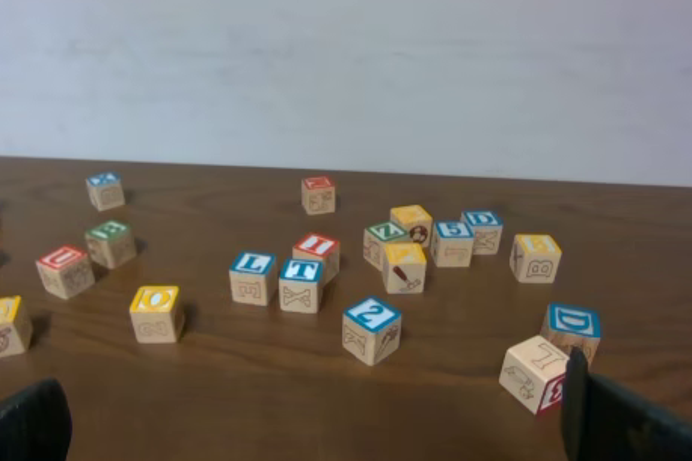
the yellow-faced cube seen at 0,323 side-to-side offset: Left: 0.215 m
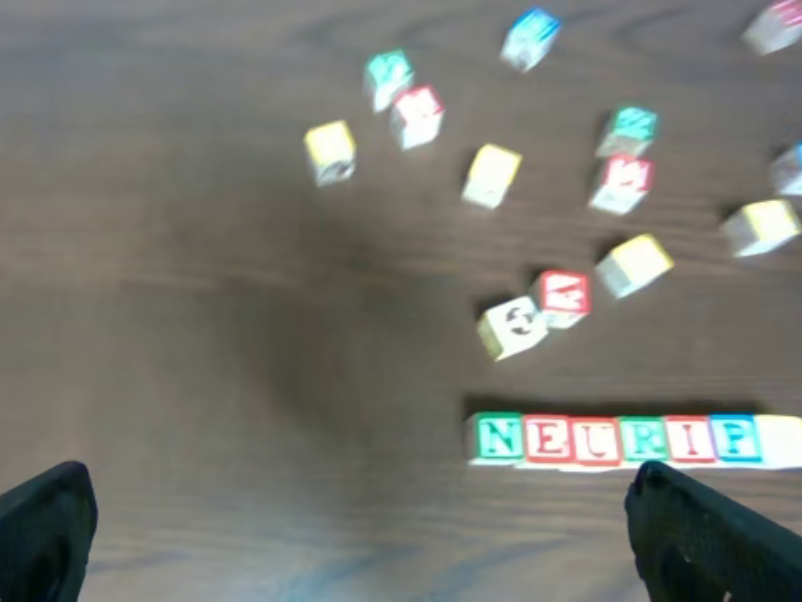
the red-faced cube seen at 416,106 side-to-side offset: Right: 0.047 m
